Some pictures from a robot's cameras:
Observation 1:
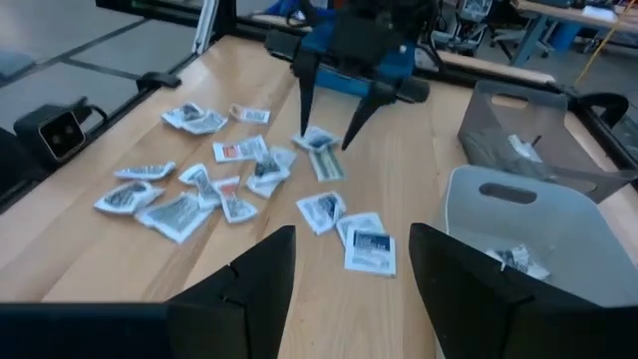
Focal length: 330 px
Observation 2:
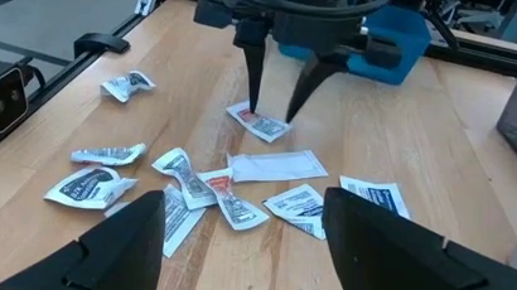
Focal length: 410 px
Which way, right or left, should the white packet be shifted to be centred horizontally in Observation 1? right
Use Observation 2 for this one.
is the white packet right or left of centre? left
